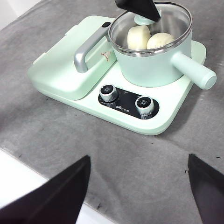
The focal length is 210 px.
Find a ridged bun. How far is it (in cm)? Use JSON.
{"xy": [160, 40], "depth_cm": 40.2}
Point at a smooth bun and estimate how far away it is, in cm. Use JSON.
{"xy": [138, 37], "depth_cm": 42.2}
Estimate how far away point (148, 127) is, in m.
0.368
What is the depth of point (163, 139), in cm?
40.8
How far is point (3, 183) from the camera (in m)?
0.421
